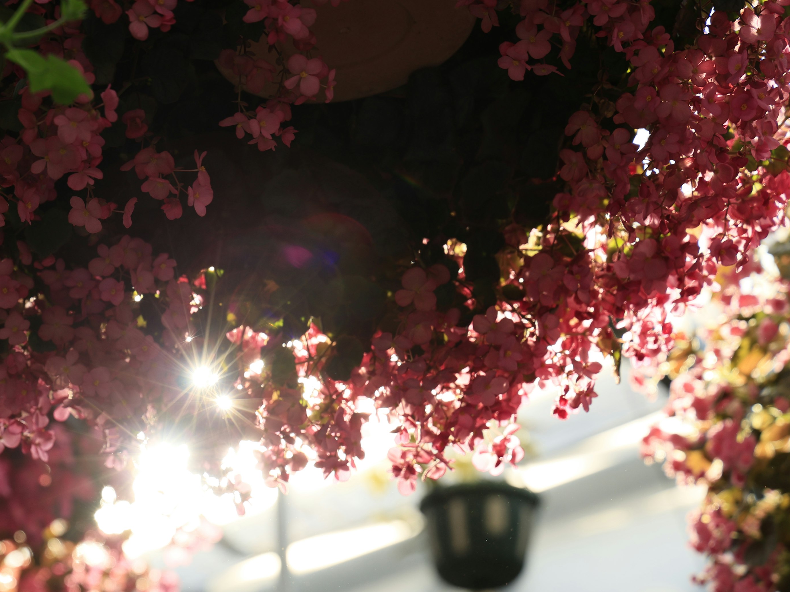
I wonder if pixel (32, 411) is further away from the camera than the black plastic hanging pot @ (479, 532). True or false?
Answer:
false
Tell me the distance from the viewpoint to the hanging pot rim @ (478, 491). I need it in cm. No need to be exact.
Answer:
295 cm
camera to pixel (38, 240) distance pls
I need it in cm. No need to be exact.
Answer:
143 cm
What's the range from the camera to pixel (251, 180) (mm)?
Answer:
1452 mm
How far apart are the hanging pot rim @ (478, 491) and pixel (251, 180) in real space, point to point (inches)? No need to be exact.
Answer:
65 in
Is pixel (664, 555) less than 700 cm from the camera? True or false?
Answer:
true
